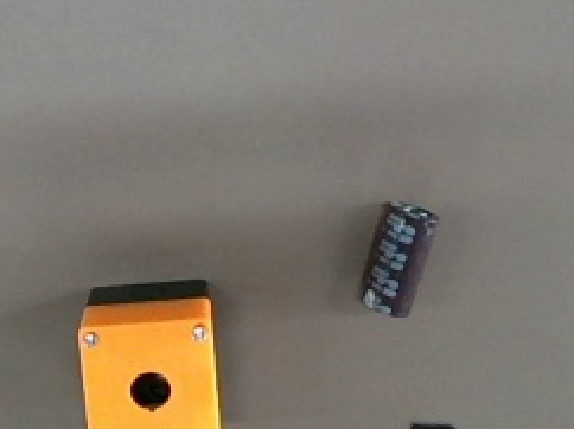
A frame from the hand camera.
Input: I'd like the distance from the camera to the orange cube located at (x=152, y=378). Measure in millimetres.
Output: 513 millimetres
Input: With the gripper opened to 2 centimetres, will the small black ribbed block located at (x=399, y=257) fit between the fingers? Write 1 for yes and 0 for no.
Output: 0
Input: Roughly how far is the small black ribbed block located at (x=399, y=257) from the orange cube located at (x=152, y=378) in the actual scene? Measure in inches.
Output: 6.1 inches
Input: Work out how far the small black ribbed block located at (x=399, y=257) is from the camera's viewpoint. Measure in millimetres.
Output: 521 millimetres
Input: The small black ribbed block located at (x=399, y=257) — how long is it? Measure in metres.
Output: 0.064 metres
